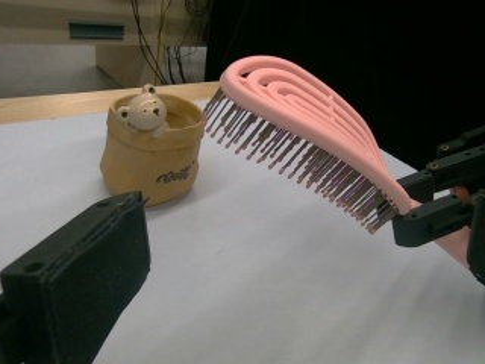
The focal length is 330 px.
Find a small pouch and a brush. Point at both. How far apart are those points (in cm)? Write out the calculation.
Small pouch: pixel (149, 164), depth ≈ 26.4 cm
Brush: pixel (278, 117), depth ≈ 13.3 cm
Gap in the image plane ≈ 10.2 cm
Depth gap = 26.4 - 13.3 = 13.1 cm
Total distance = sqrt(gap in the image plane^2 + depth gap^2) = sqrt(10.2^2 + 13.1^2) = 16.6 cm
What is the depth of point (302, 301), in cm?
25.8
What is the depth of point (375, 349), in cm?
24.1
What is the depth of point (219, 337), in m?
0.216
